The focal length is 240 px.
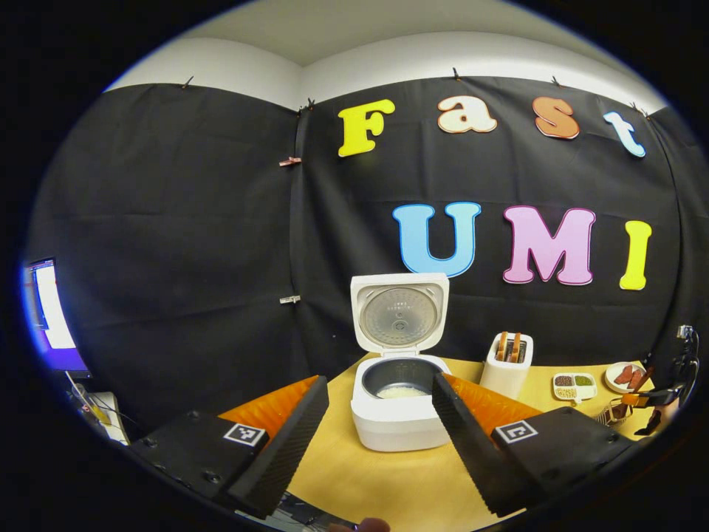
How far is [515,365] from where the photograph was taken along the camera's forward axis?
44.4cm

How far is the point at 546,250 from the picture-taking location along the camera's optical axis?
0.609 metres

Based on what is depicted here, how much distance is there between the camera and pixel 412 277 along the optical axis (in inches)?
20.97

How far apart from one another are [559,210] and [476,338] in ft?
2.068

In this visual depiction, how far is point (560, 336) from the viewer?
23.42 inches

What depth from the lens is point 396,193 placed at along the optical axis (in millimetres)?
870

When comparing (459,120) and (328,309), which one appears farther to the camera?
(328,309)

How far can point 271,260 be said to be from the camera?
3.358ft

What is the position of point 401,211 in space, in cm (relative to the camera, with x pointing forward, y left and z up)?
(87.4, -17.8, 23.8)

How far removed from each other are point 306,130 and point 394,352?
1210mm

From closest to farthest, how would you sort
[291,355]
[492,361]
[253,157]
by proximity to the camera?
[492,361]
[253,157]
[291,355]

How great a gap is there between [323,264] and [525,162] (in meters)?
0.980

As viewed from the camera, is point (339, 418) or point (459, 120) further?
point (459, 120)

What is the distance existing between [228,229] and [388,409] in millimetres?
890

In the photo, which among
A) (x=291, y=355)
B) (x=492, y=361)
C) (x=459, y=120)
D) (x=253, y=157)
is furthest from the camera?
(x=291, y=355)

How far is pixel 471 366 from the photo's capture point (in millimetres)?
732

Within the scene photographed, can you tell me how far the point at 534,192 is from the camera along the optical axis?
0.605m

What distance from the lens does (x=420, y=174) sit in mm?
810

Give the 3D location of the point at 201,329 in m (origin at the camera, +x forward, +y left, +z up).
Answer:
(0.756, 0.608, -0.272)

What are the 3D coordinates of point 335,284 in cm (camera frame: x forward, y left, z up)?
(107.9, 8.7, -9.4)

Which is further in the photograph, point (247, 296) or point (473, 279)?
point (247, 296)

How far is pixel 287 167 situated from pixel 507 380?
51.20 inches

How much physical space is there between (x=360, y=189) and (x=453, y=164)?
39.6 centimetres
